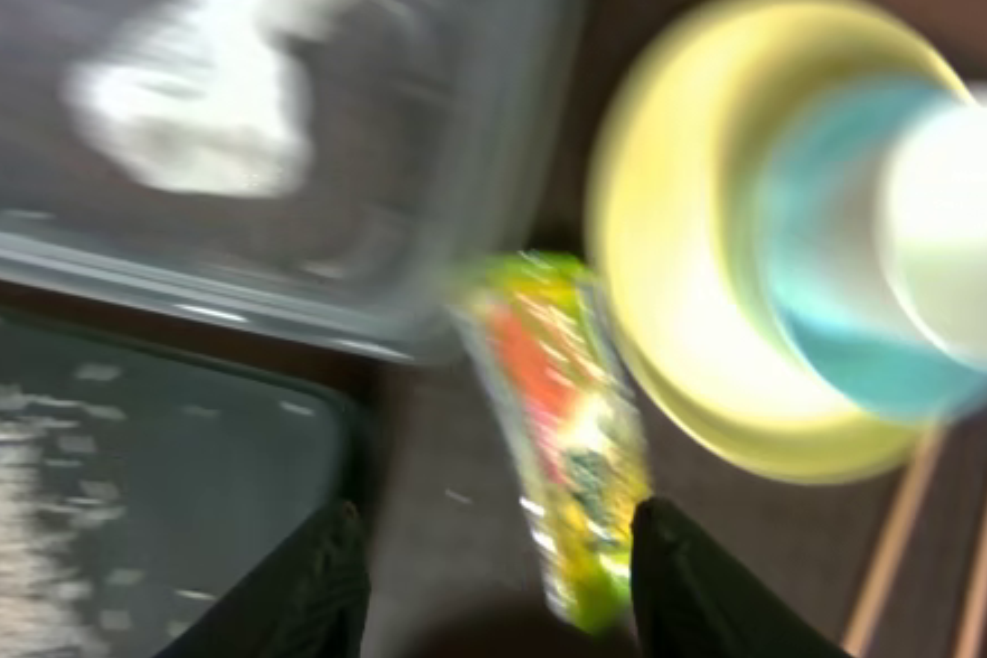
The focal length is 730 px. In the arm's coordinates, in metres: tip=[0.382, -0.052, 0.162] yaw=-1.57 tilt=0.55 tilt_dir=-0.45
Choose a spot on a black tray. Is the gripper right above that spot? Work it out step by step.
Black tray: at (195, 480)
Spot straight below the gripper: (365, 386)
Gap right in the picture ≈ -0.057 m
Gap up in the picture ≈ -0.031 m
Picture right, in the arm's axes = (cos(yaw), sin(yaw)) = (cos(-1.57), sin(-1.57)) = (0.001, -1.000)
Picture up, in the arm's axes = (-sin(yaw), cos(yaw)) = (1.000, 0.001)
Move = gap right · picture right + gap up · picture up = -0.057 · (0.001, -1.000) + (-0.031) · (1.000, 0.001) = (-0.031, 0.057) m
Goal = tip + move = (0.382, -0.052) + (-0.031, 0.057) = (0.351, 0.005) m
Distance to move = √((-0.031)² + 0.057²) = 0.065 m
Lined up (within 0.02 m)? 0.065 ≥ 0.02, so no
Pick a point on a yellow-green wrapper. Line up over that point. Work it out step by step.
Yellow-green wrapper: at (567, 433)
Spot straight below the gripper: (365, 386)
Gap right in the picture ≈ 0.075 m
Gap up in the picture ≈ -0.019 m
Picture right, in the arm's axes = (cos(yaw), sin(yaw)) = (cos(-1.57), sin(-1.57)) = (0.001, -1.000)
Picture up, in the arm's axes = (-sin(yaw), cos(yaw)) = (1.000, 0.001)
Move = gap right · picture right + gap up · picture up = 0.075 · (0.001, -1.000) + (-0.019) · (1.000, 0.001) = (-0.019, -0.075) m
Goal = tip + move = (0.382, -0.052) + (-0.019, -0.075) = (0.363, -0.127) m
Distance to move = √((-0.019)² + (-0.075)²) = 0.077 m
Lined up already (within 0.02 m)? 0.077 ≥ 0.02, so no
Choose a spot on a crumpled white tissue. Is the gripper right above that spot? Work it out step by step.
Crumpled white tissue: at (195, 88)
Spot straight below the gripper: (365, 386)
Gap right in the picture ≈ -0.055 m
Gap up in the picture ≈ 0.094 m
Picture right, in the arm's axes = (cos(yaw), sin(yaw)) = (cos(-1.57), sin(-1.57)) = (0.001, -1.000)
Picture up, in the arm's axes = (-sin(yaw), cos(yaw)) = (1.000, 0.001)
Move = gap right · picture right + gap up · picture up = -0.055 · (0.001, -1.000) + 0.094 · (1.000, 0.001) = (0.094, 0.055) m
Goal = tip + move = (0.382, -0.052) + (0.094, 0.055) = (0.476, 0.003) m
Distance to move = √(0.094² + 0.055²) = 0.109 m
Lined up (within 0.02 m)? 0.109 ≥ 0.02, so no
